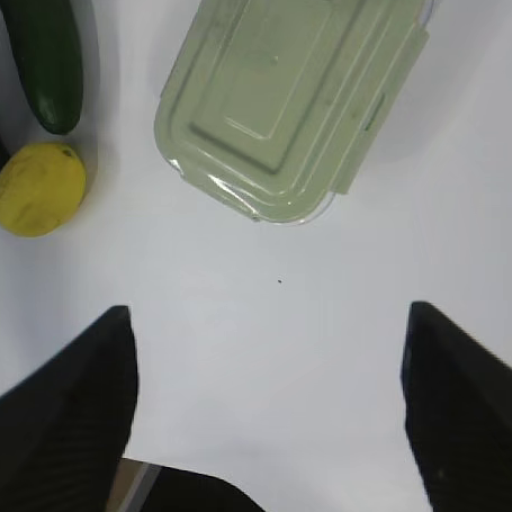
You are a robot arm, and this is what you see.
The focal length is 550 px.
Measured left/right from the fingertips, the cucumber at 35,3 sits 131 mm left.
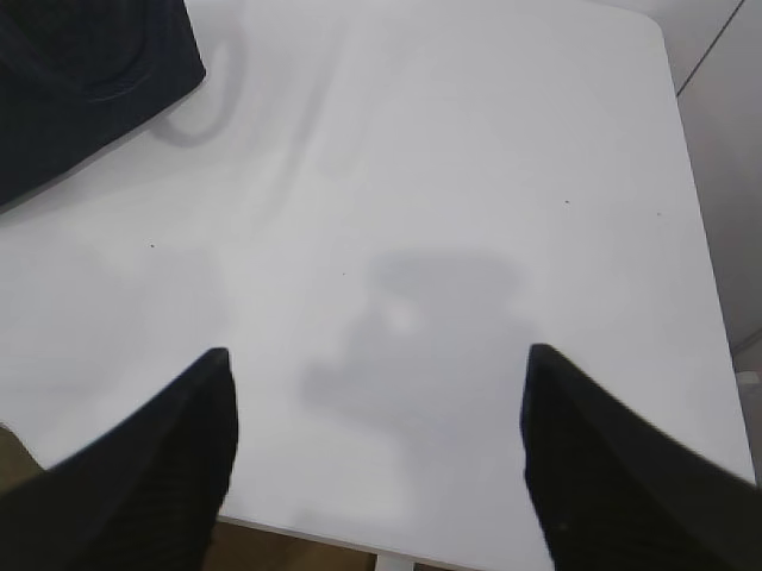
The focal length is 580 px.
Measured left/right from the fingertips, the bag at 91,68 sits 163 mm left.
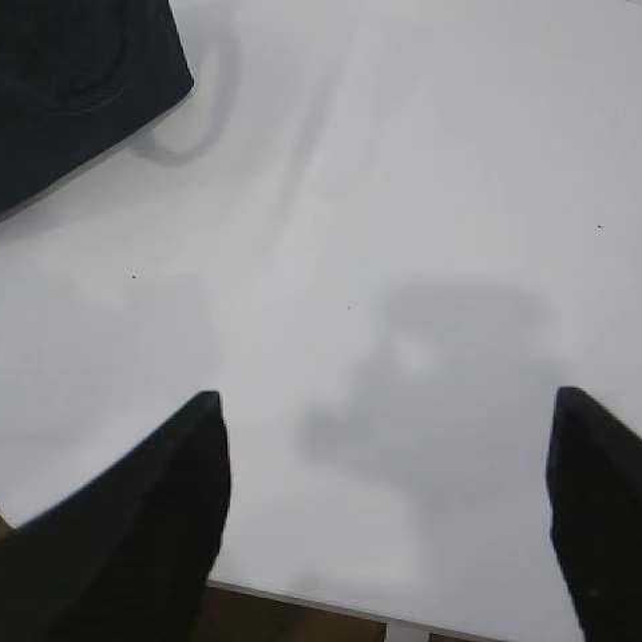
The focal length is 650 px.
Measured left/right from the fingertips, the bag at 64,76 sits 163 mm left.
